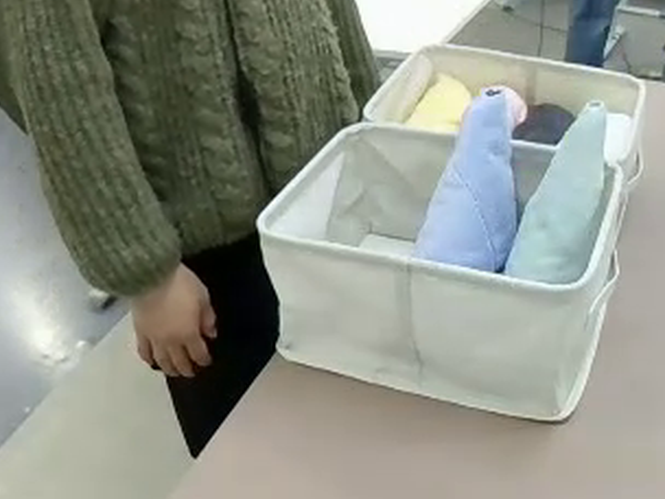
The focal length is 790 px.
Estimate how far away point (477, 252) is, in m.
0.664
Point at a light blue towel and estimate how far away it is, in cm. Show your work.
Pixel: (471, 217)
Edges: (446, 170), (514, 194)
Size in the image = √((514 − 446)² + (194 − 170)²) = 72 px
Actual size ≈ 6.4 cm
Distance from the camera = focal length × actual size / size in the image = 790 × 6.4 / 72 = 70.2 cm
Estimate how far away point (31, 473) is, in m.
1.705
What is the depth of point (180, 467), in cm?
171.9
